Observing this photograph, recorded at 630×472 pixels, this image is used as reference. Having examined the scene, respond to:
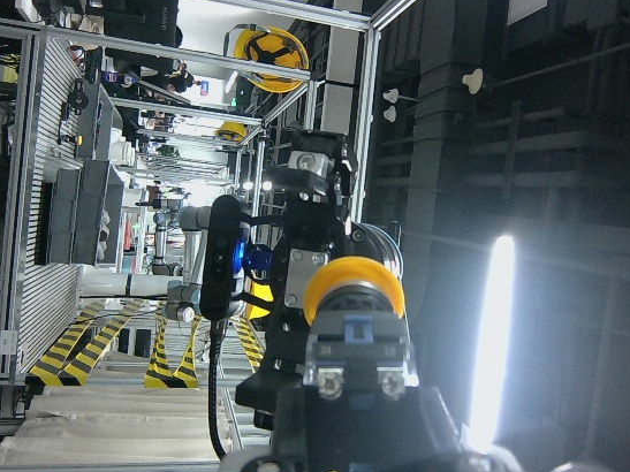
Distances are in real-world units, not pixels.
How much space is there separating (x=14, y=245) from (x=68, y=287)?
0.966 meters

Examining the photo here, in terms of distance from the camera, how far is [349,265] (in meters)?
0.202

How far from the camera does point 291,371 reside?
0.272m

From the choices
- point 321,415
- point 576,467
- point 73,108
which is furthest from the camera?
point 73,108

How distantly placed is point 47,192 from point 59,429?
159.5 cm

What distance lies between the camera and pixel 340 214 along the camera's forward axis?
0.272 meters

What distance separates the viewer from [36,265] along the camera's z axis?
1.929 meters

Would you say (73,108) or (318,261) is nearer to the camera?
(318,261)

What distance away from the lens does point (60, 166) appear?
2089 mm

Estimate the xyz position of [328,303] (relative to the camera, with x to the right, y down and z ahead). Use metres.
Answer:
(0.005, 0.024, 0.187)

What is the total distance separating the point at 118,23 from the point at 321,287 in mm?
2476

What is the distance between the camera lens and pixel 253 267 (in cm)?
35.6

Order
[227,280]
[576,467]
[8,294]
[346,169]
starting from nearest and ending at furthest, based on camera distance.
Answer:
1. [576,467]
2. [346,169]
3. [227,280]
4. [8,294]

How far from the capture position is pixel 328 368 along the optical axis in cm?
14.4

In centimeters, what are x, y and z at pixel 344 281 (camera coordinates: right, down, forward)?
(1.1, 1.7, 19.8)

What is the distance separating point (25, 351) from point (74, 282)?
93.4cm

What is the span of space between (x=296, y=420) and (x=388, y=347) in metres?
0.034

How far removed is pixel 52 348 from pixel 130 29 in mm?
1413

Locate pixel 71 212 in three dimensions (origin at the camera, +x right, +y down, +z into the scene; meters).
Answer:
(-0.888, -0.087, 1.953)

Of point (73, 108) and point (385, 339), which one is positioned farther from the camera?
point (73, 108)

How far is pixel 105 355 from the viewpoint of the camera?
2.249 meters

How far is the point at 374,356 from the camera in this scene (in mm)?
150

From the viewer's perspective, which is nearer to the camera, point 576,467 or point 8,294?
point 576,467
